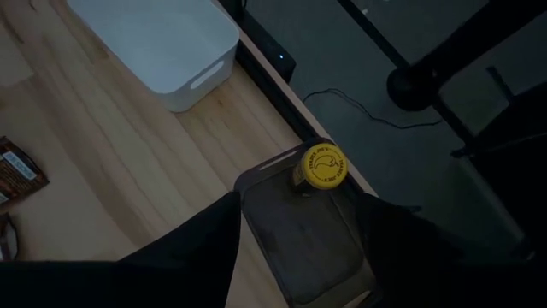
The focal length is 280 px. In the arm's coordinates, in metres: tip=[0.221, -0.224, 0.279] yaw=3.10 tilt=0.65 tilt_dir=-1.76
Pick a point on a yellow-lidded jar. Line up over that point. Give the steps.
Yellow-lidded jar: at (321, 167)
Going straight down, the gripper lands at: (260, 226)
Offset right in the picture ≈ 0.057 m
Offset up in the picture ≈ 0.058 m
Picture right, in the arm's axes = (cos(yaw), sin(yaw)) = (cos(3.10), sin(3.10)) = (-0.999, 0.042)
Picture up, in the arm's axes = (-sin(yaw), cos(yaw)) = (-0.042, -0.999)
Move = offset right × picture right + offset up × picture up = 0.057 × (-0.999, 0.042) + 0.058 × (-0.042, -0.999) = (-0.059, -0.056) m
Goal = tip + move = (0.221, -0.224) + (-0.059, -0.056) = (0.162, -0.280) m
Length of the move = √((-0.059)² + (-0.056)²) = 0.081 m
Lined up before moving (within 0.02 m)? 0.081 ≥ 0.02, so no
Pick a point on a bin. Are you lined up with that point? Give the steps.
Bin: at (298, 239)
Going straight down, the gripper lands at: (260, 226)
Offset right in the picture ≈ 0.053 m
Offset up in the picture ≈ -0.018 m
Picture right, in the arm's axes = (cos(yaw), sin(yaw)) = (cos(3.10), sin(3.10)) = (-0.999, 0.042)
Picture up, in the arm's axes = (-sin(yaw), cos(yaw)) = (-0.042, -0.999)
Move = offset right × picture right + offset up × picture up = 0.053 × (-0.999, 0.042) + (-0.018) × (-0.042, -0.999) = (-0.052, 0.020) m
Goal = tip + move = (0.221, -0.224) + (-0.052, 0.020) = (0.169, -0.204) m
Length of the move = √((-0.052)² + 0.020²) = 0.056 m
Lined up (within 0.02 m)? 0.056 ≥ 0.02, so no
